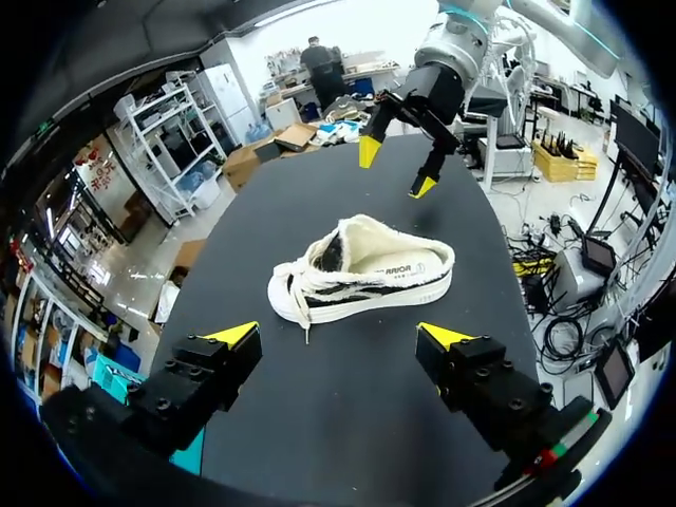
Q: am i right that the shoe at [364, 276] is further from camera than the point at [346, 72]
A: no
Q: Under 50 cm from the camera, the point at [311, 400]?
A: yes
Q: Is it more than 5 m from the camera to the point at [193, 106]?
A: no
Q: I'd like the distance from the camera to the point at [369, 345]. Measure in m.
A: approx. 0.261 m
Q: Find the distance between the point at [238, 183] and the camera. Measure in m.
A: approx. 1.747 m
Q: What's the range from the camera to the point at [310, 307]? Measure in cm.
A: approx. 28.0 cm
